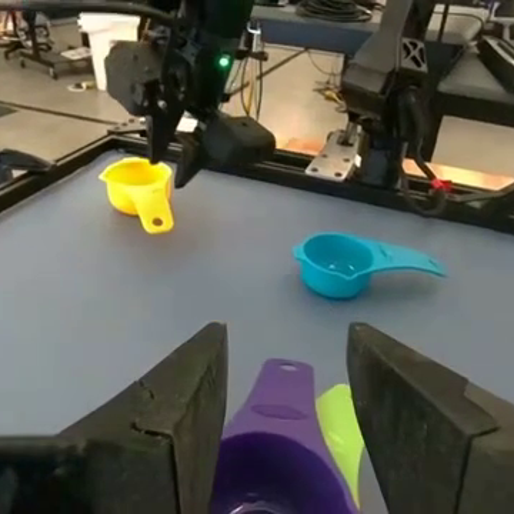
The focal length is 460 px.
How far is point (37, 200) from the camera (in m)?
0.53
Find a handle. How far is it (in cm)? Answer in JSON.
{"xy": [152, 202], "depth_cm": 46.6}
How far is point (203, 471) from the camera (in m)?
0.08
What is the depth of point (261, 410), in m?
0.23
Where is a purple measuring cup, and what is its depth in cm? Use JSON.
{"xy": [276, 477], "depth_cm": 21.7}
